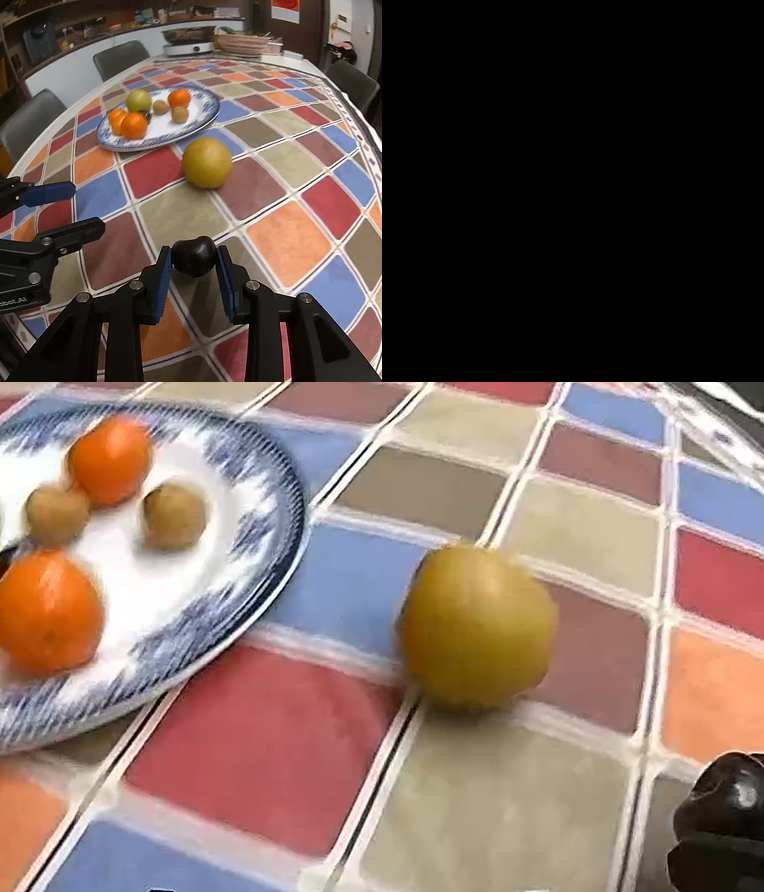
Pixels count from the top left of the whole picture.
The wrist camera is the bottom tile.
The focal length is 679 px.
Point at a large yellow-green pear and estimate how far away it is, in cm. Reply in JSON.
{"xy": [475, 626], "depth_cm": 18.4}
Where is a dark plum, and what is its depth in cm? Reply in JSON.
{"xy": [731, 787], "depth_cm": 14.3}
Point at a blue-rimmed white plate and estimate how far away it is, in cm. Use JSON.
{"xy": [235, 604], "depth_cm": 22.1}
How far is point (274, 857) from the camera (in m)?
0.181
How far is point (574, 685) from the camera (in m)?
0.221
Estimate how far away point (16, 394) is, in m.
0.365
